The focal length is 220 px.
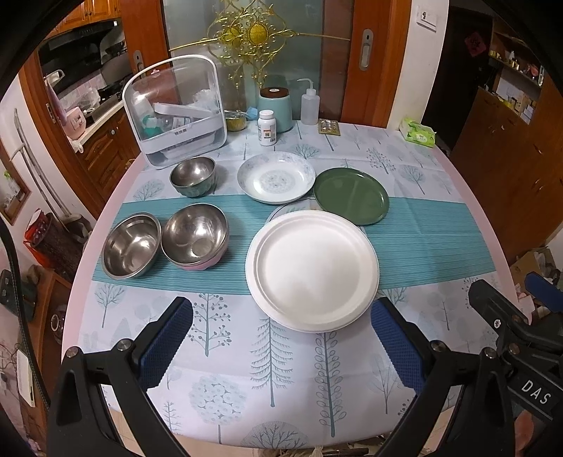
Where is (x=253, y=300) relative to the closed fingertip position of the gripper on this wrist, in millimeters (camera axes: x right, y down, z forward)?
(-43, 66, 212)

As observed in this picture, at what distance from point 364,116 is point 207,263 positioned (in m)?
0.748

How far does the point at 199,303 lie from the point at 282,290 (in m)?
0.143

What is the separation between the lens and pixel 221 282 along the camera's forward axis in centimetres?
36.0

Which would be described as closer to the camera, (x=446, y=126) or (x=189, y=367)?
(x=189, y=367)

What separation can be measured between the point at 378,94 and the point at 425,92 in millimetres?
210

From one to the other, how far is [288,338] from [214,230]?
0.219 m

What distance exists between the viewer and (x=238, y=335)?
0.309 metres

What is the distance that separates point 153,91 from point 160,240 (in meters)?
0.407

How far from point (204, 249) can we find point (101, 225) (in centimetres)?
35.3

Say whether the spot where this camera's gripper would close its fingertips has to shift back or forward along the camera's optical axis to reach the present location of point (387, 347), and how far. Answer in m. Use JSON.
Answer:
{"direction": "back", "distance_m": 0.043}

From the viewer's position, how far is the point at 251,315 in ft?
1.076

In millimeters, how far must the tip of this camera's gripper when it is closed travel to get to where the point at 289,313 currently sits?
216

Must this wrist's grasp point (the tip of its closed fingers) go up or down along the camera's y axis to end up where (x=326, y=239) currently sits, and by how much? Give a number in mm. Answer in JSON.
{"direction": "up", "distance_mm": 33}

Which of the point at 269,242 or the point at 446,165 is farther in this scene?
the point at 446,165

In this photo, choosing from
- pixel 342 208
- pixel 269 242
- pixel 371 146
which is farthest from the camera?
pixel 371 146

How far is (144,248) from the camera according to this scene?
1.284ft

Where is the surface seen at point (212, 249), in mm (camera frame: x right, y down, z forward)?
(-118, 20, 364)

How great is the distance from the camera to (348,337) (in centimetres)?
30.5

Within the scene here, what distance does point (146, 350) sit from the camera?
0.064 meters

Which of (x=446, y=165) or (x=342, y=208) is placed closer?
(x=342, y=208)

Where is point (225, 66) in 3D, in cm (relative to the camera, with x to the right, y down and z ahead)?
(-18.8, -59.5, 55.5)

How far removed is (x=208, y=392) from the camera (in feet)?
0.835

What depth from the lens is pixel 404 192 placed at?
19.24 inches

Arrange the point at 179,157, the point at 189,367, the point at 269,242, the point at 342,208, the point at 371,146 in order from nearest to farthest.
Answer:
the point at 189,367 < the point at 269,242 < the point at 342,208 < the point at 179,157 < the point at 371,146

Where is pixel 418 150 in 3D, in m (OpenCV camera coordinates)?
(0.495, -0.316, 0.615)

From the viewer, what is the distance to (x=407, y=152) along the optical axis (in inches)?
23.66
